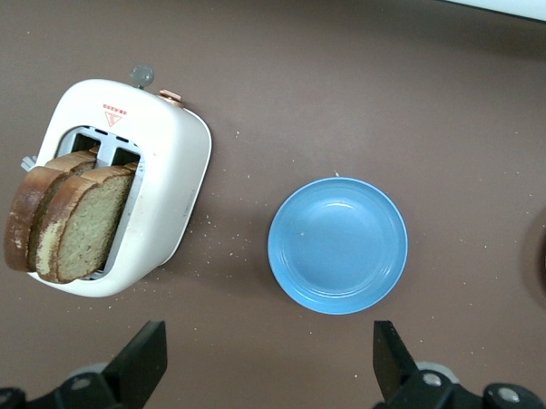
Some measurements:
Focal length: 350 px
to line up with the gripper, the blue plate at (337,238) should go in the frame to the left.
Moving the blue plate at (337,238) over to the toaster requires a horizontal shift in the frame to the left.
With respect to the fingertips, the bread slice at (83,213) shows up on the left side of the frame.
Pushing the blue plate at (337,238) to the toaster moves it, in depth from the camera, closer
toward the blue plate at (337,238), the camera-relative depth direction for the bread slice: farther
